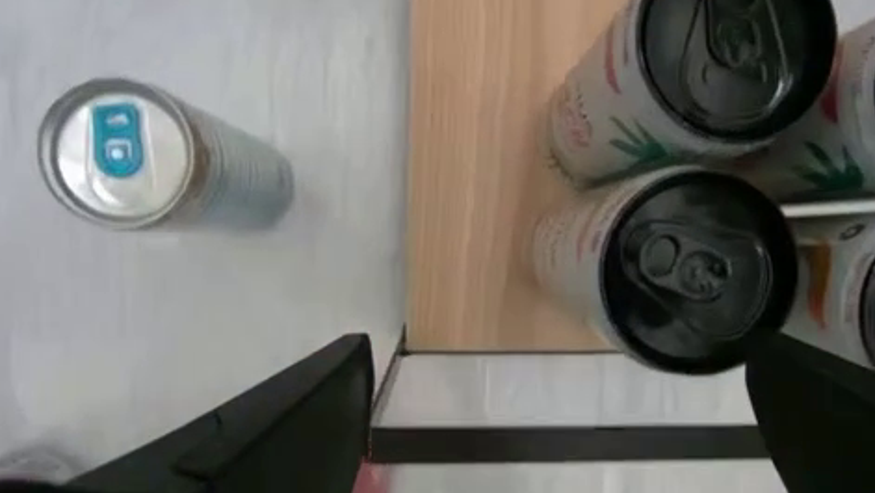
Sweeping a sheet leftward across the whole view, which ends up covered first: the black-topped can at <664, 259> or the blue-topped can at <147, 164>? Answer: the black-topped can
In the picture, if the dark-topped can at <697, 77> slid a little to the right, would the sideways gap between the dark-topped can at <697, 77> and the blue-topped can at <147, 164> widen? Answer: yes
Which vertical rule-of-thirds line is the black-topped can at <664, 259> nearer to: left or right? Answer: right
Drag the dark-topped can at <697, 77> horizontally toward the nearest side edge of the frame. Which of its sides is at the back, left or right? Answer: left
